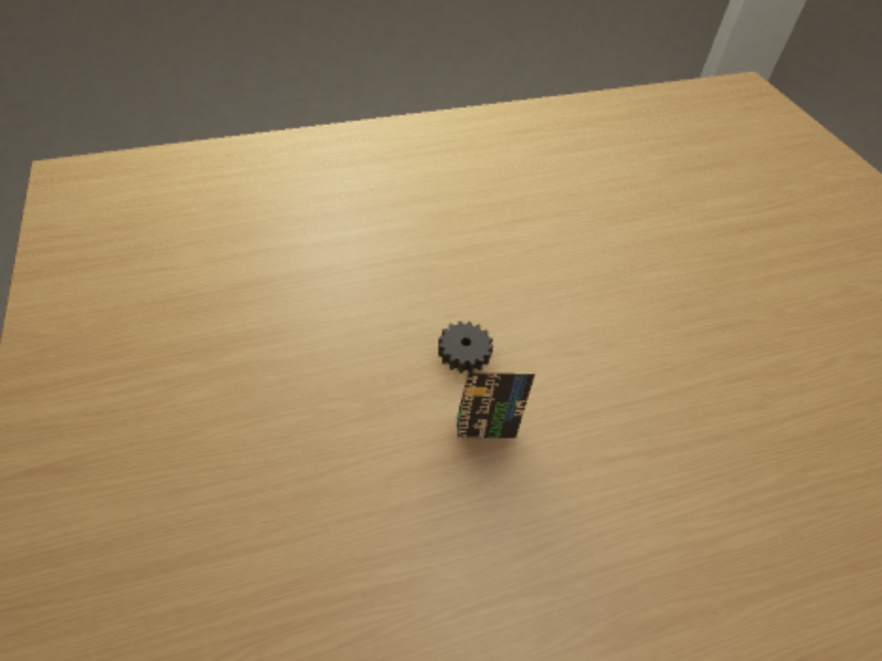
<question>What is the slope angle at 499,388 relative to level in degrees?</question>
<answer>90°</answer>
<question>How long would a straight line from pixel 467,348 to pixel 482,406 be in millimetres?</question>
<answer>95 millimetres</answer>
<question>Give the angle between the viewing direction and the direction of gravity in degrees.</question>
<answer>39°</answer>
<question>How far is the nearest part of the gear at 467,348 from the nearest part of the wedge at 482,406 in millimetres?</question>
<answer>49 millimetres</answer>
